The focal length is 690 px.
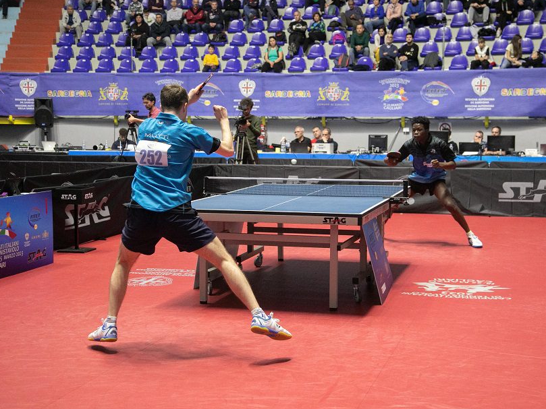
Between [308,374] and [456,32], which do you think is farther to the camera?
[456,32]

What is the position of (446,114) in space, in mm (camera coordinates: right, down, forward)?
(4373, -2263, 17239)

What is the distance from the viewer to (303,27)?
20.5 metres

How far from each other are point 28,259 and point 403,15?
1523cm

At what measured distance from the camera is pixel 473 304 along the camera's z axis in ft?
22.1

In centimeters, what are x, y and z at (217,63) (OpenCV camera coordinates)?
(-161, -410, 2010)

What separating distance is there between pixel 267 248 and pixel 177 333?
14.2 feet

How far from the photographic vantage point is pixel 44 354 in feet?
17.2

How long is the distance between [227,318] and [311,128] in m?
13.2

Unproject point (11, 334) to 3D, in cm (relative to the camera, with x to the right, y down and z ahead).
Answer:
(-217, 108, 581)

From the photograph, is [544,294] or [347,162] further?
[347,162]

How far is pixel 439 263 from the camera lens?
8.91 metres

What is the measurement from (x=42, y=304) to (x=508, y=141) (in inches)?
454

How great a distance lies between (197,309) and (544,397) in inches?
135

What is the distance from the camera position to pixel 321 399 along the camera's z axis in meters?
4.31

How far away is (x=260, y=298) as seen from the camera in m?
7.07

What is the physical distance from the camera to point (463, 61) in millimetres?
18239

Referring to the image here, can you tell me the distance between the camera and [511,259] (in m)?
9.05

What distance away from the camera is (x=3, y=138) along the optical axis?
2165 cm

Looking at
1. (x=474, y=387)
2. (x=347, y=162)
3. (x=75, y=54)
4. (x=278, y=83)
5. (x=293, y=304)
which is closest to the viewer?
(x=474, y=387)

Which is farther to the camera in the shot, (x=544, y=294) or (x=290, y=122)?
(x=290, y=122)

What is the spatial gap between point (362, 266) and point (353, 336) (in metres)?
1.54

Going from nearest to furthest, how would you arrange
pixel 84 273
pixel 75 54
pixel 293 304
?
pixel 293 304
pixel 84 273
pixel 75 54
